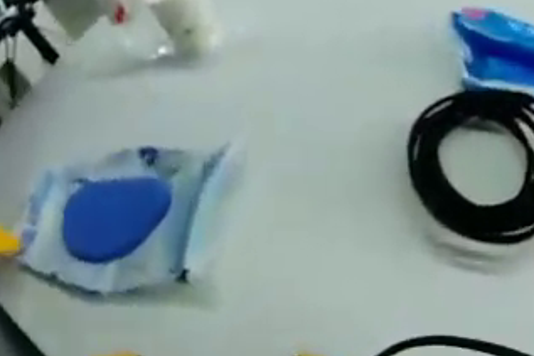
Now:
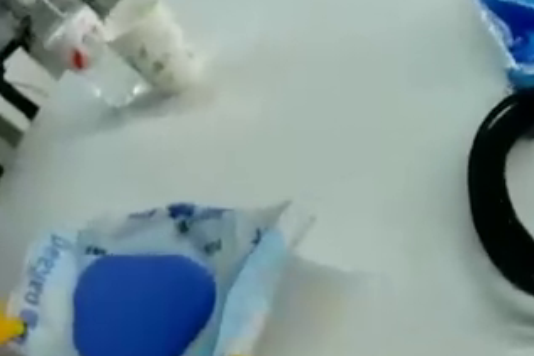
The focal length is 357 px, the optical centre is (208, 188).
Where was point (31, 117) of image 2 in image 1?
[50, 59]
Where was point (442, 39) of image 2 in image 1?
[418, 52]
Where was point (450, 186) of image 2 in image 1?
[398, 150]
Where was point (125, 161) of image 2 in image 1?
[143, 103]
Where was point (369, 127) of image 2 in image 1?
[345, 103]
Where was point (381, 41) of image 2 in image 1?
[370, 45]
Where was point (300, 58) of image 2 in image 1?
[304, 47]
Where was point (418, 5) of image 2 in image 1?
[408, 24]
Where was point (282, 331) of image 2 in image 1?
[254, 233]
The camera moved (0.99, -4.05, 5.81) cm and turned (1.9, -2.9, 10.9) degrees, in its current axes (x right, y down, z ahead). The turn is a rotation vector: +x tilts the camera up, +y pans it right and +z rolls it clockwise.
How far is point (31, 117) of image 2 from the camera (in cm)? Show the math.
In image 1: (50, 59)
Lens distortion: too large to triangulate
Depth ≈ 70.3 cm
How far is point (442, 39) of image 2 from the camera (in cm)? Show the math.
In image 1: (418, 52)
Lens distortion: too large to triangulate
Depth ≈ 18.6 cm
